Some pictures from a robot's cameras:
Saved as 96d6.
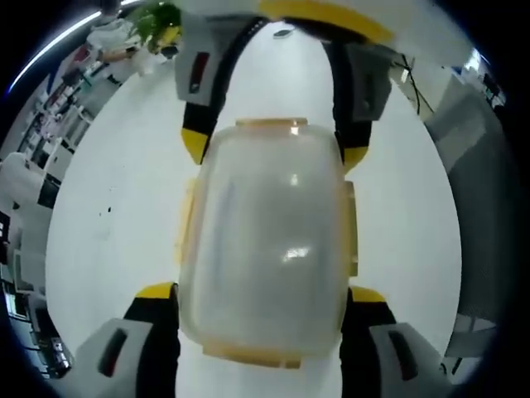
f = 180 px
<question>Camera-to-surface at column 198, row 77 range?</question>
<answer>about 7.2cm</answer>
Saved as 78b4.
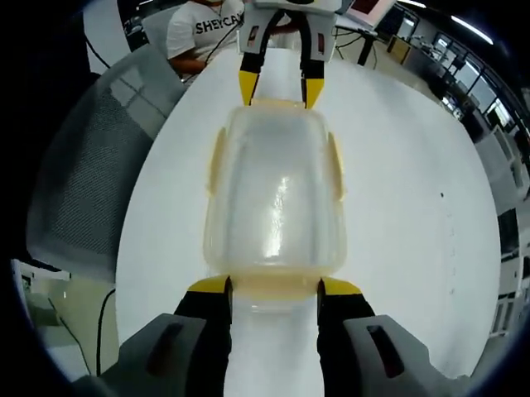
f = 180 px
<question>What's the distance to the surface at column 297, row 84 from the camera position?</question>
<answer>about 32.5cm</answer>
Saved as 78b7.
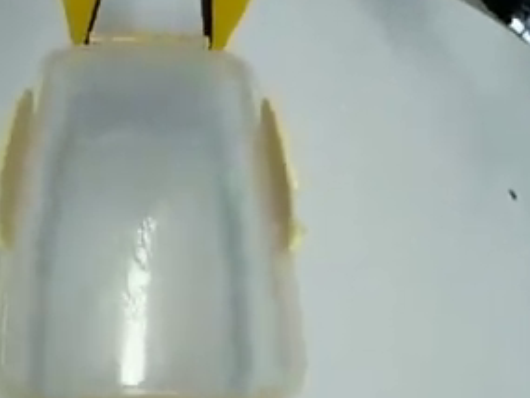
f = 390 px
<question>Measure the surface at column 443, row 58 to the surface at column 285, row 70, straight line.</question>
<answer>about 27.3cm</answer>
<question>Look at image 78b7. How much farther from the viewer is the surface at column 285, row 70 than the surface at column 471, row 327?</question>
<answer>about 6.9cm</answer>
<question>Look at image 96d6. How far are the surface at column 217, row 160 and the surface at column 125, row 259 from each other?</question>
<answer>about 20.3cm</answer>
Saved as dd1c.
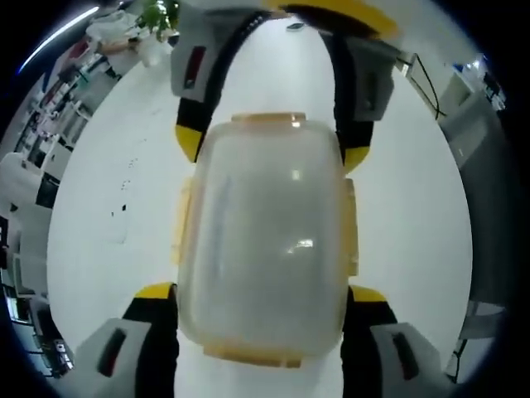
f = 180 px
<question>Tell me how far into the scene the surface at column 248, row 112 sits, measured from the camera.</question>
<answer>about 23.5cm</answer>
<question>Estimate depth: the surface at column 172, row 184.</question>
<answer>about 21.2cm</answer>
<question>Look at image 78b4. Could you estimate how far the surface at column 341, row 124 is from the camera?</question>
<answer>about 28.4cm</answer>
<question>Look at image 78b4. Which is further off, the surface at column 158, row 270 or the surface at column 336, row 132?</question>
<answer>the surface at column 336, row 132</answer>
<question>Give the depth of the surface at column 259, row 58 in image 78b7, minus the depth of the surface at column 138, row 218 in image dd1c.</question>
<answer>11.9cm</answer>
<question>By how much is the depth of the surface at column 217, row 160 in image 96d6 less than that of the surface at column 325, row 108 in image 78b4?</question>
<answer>12.6cm</answer>
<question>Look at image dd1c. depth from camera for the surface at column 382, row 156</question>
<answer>about 18.7cm</answer>
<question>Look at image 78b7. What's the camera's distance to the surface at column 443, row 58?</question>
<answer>about 46.2cm</answer>
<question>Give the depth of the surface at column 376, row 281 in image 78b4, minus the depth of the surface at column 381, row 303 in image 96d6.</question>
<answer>12.1cm</answer>
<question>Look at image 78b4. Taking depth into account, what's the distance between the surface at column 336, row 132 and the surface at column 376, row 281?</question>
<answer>about 24.8cm</answer>
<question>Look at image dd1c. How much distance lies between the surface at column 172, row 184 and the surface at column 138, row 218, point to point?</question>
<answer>about 7.4cm</answer>
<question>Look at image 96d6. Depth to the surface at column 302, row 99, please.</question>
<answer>about 24.9cm</answer>
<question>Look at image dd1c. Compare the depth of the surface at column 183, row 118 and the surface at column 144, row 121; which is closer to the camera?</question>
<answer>the surface at column 183, row 118</answer>
